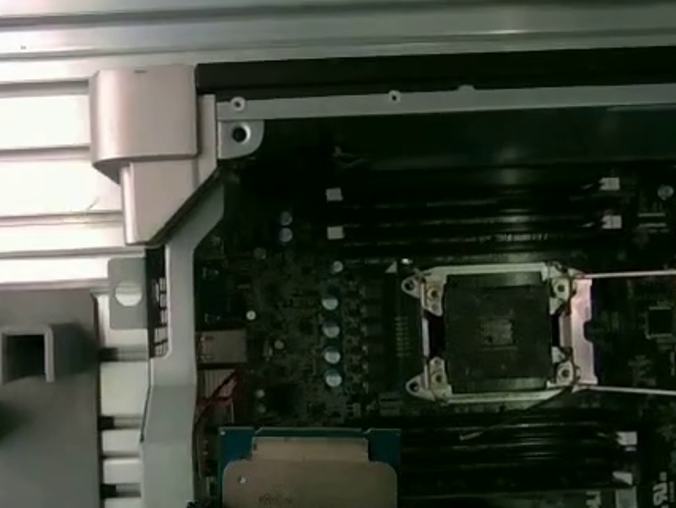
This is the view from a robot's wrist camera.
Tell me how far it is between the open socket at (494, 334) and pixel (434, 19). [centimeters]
18.8 centimetres.
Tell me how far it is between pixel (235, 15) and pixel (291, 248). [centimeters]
14.6 centimetres.
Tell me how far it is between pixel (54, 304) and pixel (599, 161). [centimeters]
31.7 centimetres.
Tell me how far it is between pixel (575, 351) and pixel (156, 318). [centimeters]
23.8 centimetres.
